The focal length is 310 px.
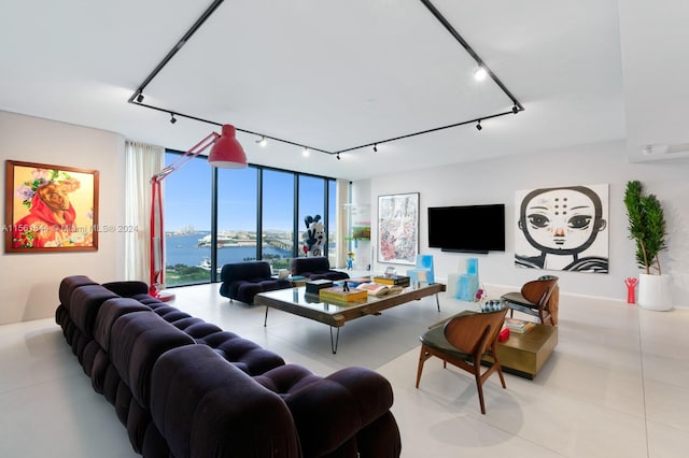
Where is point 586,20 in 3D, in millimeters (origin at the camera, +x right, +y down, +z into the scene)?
(1834, -1580, 2359)

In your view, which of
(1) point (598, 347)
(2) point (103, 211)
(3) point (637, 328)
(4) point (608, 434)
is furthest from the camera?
(2) point (103, 211)

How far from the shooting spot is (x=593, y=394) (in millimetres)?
2488

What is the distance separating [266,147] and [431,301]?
4269 millimetres

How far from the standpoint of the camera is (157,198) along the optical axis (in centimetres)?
548

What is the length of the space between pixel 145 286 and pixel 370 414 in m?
3.75

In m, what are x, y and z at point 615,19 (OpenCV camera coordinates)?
(2.02, -1.56, 2.32)

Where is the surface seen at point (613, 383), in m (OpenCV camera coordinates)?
(2.29, 1.32, 2.66)

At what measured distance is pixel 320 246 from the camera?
8648mm

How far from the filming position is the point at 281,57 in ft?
9.57

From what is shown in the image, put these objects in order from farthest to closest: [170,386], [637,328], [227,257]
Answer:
[227,257]
[637,328]
[170,386]

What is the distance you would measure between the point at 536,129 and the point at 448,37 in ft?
10.7

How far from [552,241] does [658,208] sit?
5.18ft

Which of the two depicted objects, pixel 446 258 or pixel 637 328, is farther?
pixel 446 258

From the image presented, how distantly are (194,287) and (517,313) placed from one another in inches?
240

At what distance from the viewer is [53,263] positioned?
14.8 ft

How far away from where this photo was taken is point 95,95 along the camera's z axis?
370 cm

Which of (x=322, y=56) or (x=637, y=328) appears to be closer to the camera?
(x=322, y=56)

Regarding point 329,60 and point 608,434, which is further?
point 329,60

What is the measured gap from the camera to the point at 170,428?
1.14 m

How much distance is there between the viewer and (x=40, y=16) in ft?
7.72

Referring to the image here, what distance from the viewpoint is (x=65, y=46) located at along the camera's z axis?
2.73m

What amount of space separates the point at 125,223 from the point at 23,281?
165cm
